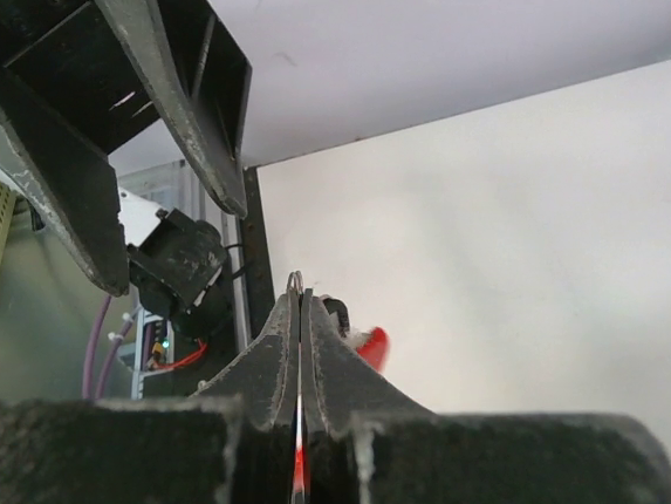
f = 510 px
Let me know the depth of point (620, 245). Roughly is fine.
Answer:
0.55 meters
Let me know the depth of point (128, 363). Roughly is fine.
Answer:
0.54 meters
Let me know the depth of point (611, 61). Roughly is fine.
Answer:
0.79 meters
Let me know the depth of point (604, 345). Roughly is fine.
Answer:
0.48 meters
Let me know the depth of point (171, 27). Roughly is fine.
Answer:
0.16 meters
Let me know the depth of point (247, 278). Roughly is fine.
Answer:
0.60 meters
